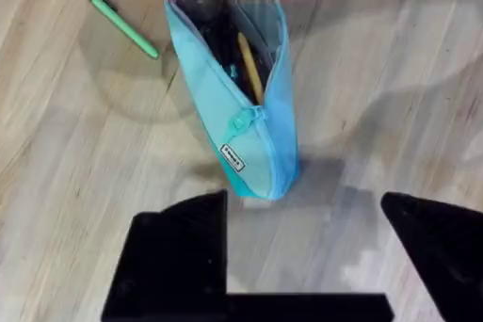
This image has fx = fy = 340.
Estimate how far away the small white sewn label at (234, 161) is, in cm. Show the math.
True size ~ 3.1 cm
Edge pixels: (222, 147), (242, 169)
Size in the image = sqrt((242 - 222)**2 + (169 - 147)**2) = 30 px
Depth = focal length * true size / size in the image = 340 * 3.1 / 30 = 35.1 cm
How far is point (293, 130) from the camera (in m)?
0.34
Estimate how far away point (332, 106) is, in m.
0.40
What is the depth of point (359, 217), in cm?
38.5
